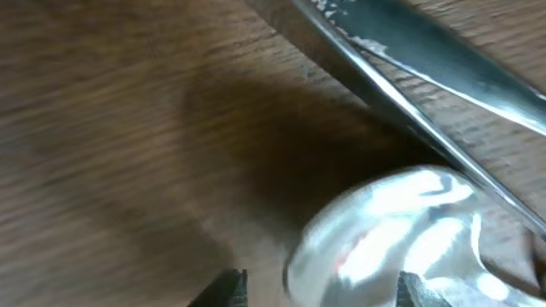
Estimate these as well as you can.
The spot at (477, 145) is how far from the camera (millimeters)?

100 mm.

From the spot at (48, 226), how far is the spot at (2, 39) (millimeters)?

34 mm.

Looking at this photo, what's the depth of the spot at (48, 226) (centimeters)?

8.4 cm.

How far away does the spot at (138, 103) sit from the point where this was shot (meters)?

0.077 m.

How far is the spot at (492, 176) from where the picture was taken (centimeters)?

10.5 cm.

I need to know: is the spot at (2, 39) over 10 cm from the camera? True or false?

False.

